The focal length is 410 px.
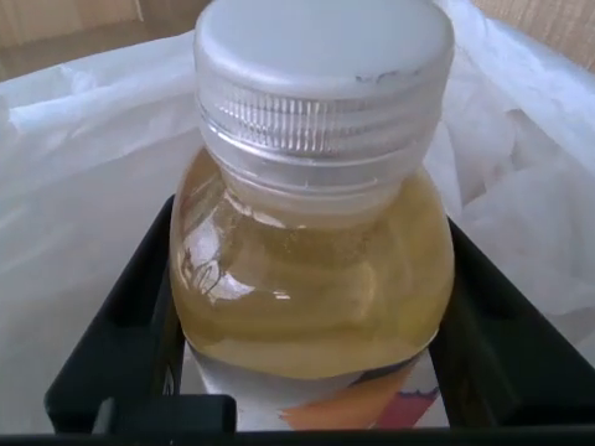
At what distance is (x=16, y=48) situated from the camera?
1.659 ft

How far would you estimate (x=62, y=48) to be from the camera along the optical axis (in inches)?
21.04

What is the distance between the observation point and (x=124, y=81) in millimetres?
176

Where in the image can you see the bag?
[1, 236]

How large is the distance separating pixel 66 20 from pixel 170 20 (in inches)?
5.55

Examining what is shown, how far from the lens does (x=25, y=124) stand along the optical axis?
0.172 m

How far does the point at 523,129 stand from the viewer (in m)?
0.197

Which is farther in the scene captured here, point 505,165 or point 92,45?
point 92,45

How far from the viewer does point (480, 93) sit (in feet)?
0.659

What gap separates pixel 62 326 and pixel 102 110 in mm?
108

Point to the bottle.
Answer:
(311, 260)

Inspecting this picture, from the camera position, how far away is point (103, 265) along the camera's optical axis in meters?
0.205

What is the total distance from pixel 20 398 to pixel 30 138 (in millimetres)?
119

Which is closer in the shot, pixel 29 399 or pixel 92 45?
pixel 29 399

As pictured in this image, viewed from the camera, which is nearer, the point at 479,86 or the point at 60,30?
the point at 479,86

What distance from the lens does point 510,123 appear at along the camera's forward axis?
7.88 inches

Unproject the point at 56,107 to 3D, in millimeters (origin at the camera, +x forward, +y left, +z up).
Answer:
(173, 109, 53)

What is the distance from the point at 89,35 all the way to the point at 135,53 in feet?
1.540

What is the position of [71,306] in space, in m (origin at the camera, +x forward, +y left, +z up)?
(0.196, 0.116, -0.043)
